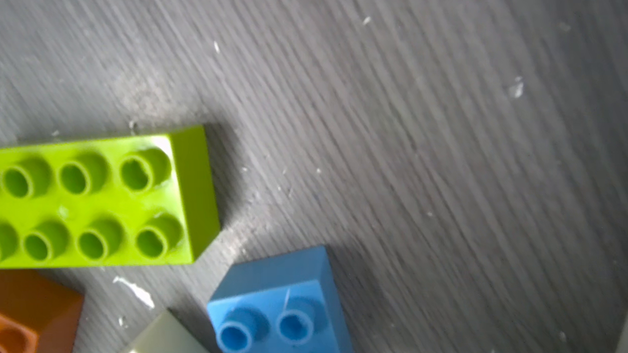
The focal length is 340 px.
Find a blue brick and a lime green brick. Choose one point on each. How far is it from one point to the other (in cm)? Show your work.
Blue brick: pixel (276, 317), depth ≈ 8.3 cm
Lime green brick: pixel (102, 200), depth ≈ 8.2 cm
Gap in the image plane ≈ 5.0 cm
Depth gap = 8.3 - 8.2 = 0.1 cm
Straight-line distance = sqrt(gap in the image plane^2 + depth gap^2) = sqrt(5.0^2 + 0.1^2) = 5.0 cm
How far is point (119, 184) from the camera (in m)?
0.08
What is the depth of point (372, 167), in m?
0.09
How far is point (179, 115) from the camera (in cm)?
9.4
